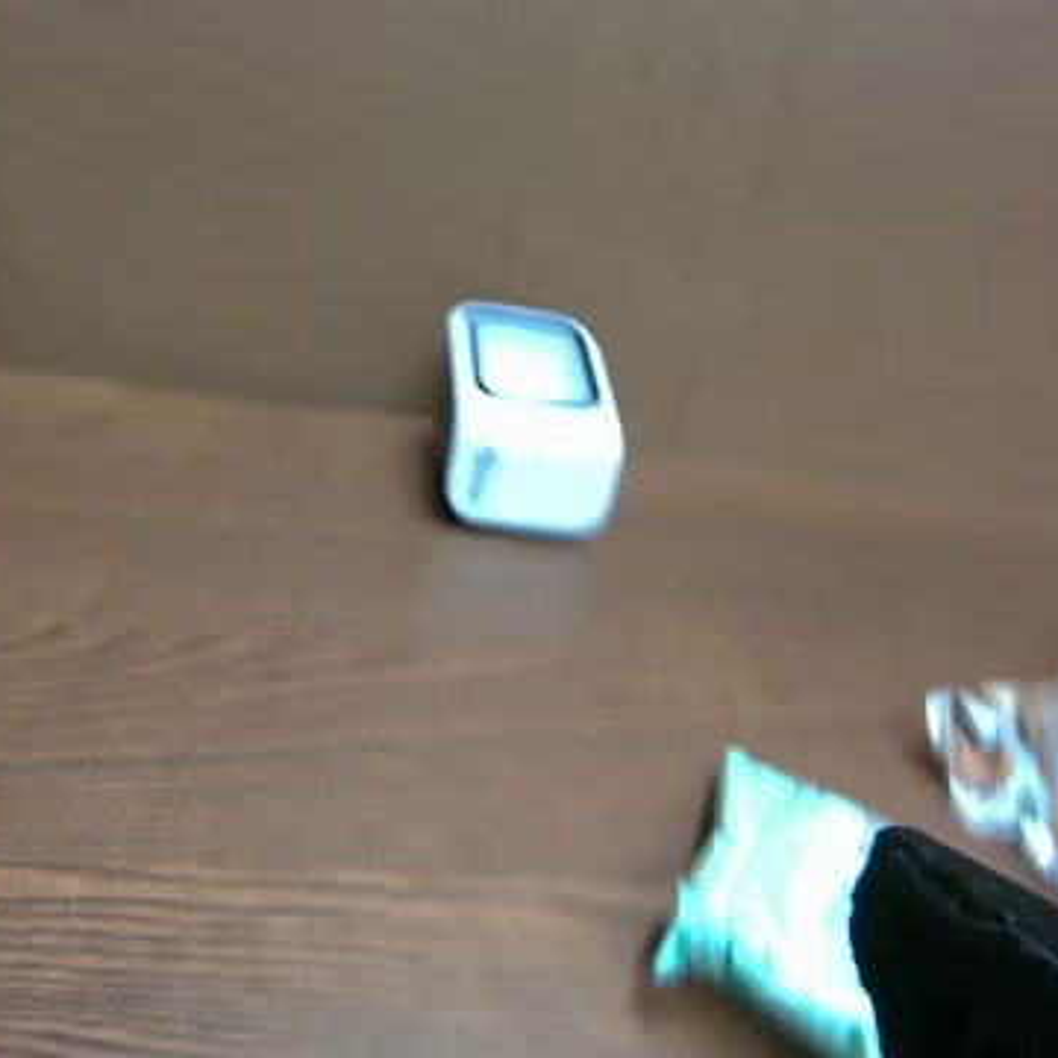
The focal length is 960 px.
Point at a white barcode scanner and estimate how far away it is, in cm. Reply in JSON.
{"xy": [530, 421], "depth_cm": 49.4}
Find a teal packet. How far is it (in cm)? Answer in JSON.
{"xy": [771, 900], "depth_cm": 28.3}
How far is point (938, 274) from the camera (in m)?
0.62
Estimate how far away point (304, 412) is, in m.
0.61
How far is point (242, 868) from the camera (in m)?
0.30
